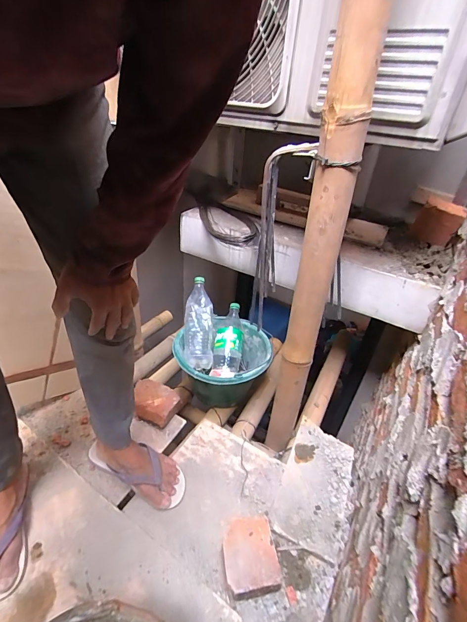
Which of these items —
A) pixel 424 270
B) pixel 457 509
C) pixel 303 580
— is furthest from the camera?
pixel 424 270

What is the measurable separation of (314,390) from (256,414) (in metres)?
0.205

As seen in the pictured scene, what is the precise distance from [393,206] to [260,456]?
808 millimetres

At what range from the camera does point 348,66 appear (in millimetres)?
417

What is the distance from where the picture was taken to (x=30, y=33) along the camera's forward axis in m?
0.200

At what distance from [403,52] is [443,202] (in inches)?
18.21

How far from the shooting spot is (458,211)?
0.793 meters

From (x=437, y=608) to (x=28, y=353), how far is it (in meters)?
0.872

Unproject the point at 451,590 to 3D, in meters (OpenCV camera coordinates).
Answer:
(0.165, 0.212, 0.240)

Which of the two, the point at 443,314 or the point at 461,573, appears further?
the point at 443,314

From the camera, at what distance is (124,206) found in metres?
0.393

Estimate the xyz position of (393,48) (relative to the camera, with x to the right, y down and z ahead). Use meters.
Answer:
(0.242, -0.397, 0.478)

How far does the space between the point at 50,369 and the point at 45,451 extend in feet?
0.664

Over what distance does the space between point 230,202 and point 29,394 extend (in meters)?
0.795

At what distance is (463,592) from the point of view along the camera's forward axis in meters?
0.218

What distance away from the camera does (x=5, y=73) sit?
8.85 inches

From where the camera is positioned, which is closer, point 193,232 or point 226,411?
point 226,411

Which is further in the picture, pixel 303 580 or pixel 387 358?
pixel 387 358

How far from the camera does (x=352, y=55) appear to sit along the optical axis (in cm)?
40.8

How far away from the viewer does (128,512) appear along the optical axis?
676 mm

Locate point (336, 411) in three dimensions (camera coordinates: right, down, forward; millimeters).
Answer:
(486, 477, 1498)

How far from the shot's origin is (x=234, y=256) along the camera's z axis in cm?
95.7

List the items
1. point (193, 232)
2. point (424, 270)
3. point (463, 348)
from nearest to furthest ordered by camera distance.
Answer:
point (463, 348) → point (424, 270) → point (193, 232)
